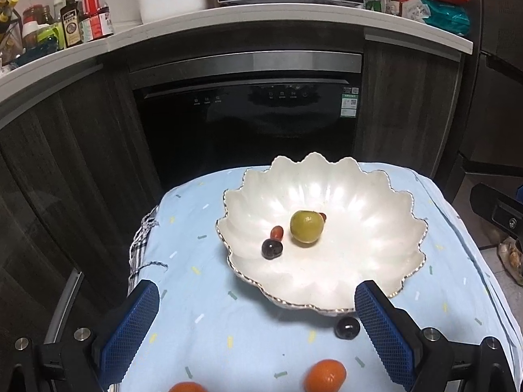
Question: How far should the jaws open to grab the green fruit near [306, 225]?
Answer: approx. 1.8 inches

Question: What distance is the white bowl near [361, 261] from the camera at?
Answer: approx. 12.4 inches

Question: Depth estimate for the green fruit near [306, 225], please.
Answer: approx. 12.7 inches

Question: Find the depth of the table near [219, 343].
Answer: approx. 10.0 inches

